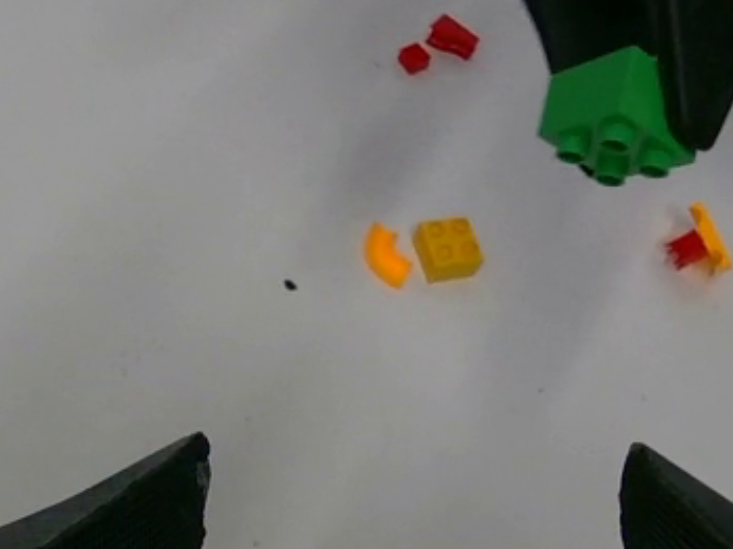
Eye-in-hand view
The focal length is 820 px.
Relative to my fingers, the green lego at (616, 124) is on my right.
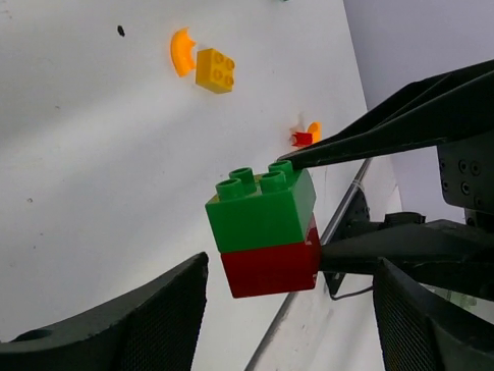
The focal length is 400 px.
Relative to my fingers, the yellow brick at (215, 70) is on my left.
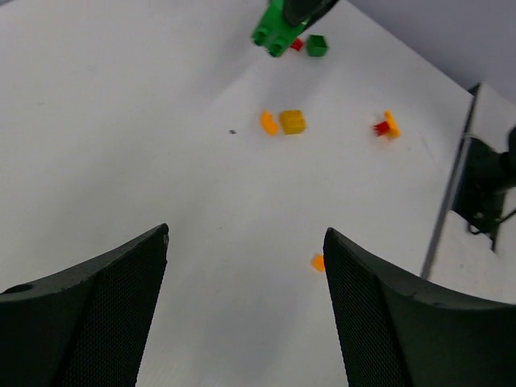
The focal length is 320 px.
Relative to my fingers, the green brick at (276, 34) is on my right.
